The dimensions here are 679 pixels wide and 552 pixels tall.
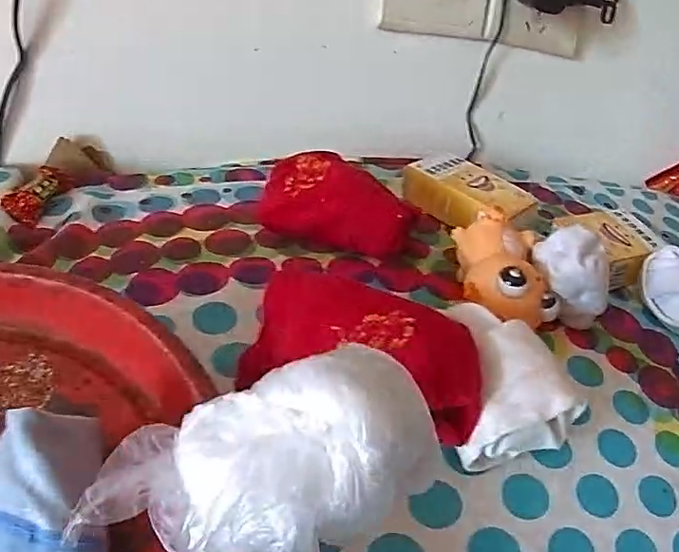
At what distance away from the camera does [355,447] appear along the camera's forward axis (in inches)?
4.40

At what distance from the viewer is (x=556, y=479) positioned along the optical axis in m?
0.253

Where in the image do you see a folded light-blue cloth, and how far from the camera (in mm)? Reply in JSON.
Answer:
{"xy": [39, 508], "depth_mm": 169}

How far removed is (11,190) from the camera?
0.381m

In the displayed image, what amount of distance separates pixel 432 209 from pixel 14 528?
13.27 inches

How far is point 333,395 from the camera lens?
117 mm

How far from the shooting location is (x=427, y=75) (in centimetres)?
44.7

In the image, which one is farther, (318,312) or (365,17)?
(365,17)

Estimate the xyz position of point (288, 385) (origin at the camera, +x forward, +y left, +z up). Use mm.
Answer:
(121, 11, -23)

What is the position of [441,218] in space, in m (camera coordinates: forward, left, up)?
(0.418, -0.073, 0.043)

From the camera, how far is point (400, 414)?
0.121 m

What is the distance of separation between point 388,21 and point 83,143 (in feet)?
0.815

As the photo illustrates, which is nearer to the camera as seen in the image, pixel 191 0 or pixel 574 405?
pixel 574 405

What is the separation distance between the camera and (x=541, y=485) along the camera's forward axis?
249mm

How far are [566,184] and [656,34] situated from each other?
0.572ft

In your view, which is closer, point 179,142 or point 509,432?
point 509,432

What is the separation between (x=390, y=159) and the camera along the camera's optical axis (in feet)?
1.593

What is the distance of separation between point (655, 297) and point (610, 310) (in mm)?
34

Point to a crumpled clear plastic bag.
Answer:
(299, 456)
